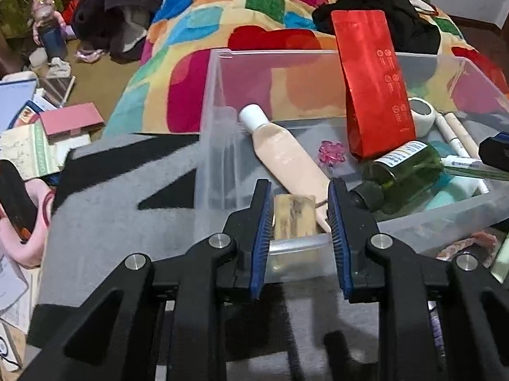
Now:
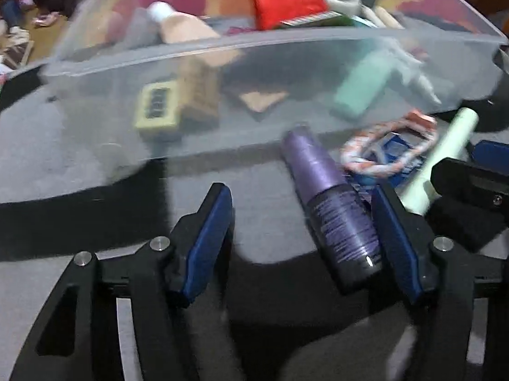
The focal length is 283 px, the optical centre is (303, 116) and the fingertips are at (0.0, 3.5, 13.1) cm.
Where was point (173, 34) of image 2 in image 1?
[266, 146]
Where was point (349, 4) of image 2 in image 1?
[428, 117]
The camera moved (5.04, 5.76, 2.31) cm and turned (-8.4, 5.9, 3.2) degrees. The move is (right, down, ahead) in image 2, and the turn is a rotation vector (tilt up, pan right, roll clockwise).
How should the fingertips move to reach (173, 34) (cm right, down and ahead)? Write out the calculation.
In image 1: (266, 146)
Lens distortion: too large to triangulate
Estimated depth ~ 19.8 cm
Right of the camera ~ -10.1 cm
Down from the camera ~ -6.4 cm
From the fingertips = (right, down, depth) - fingertips = (-10.1, -6.4, 19.8) - (0.0, 3.5, 13.1) = (-10.1, -9.9, 6.7) cm
Would closing now pinch that exact spot? no
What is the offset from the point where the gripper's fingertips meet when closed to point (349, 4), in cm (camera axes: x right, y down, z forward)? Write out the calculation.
In image 1: (428, 117)
Lens distortion: too large to triangulate
Estimated depth ~ 23.7 cm
Right of the camera ~ 4.2 cm
Down from the camera ~ -10.1 cm
From the fingertips = (right, down, depth) - fingertips = (4.2, -10.1, 23.7) - (0.0, 3.5, 13.1) = (4.2, -13.6, 10.6) cm
Would closing now pinch that exact spot? no
